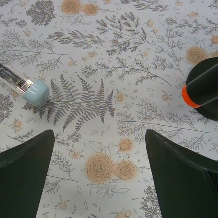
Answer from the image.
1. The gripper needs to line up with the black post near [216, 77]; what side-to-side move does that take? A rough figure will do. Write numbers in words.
twelve centimetres right
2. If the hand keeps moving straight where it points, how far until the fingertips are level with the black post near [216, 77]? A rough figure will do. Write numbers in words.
seven centimetres
